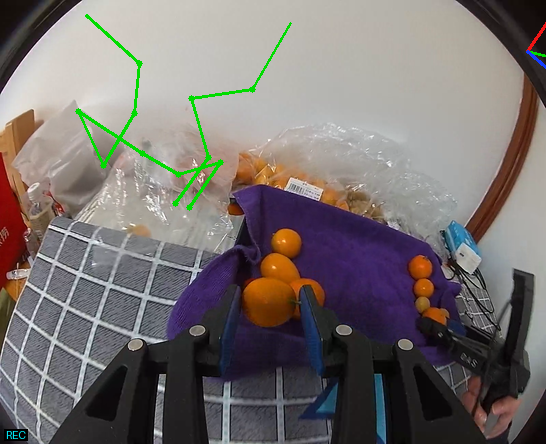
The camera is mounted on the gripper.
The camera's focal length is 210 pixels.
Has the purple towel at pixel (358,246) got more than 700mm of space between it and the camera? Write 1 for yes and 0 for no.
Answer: 0
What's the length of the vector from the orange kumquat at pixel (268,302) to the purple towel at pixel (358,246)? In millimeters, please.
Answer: 227
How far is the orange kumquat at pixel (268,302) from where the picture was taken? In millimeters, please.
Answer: 112
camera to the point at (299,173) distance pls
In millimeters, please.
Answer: 335
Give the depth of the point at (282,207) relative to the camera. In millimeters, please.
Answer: 282
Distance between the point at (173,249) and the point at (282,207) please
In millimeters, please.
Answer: 150
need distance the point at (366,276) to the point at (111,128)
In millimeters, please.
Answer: 582
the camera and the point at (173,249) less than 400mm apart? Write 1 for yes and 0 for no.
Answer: 1
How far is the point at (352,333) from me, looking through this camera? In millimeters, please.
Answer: 73
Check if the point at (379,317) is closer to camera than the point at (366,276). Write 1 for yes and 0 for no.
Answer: 1
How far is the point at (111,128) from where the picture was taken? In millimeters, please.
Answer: 330
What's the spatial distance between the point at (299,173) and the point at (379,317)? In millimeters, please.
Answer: 249
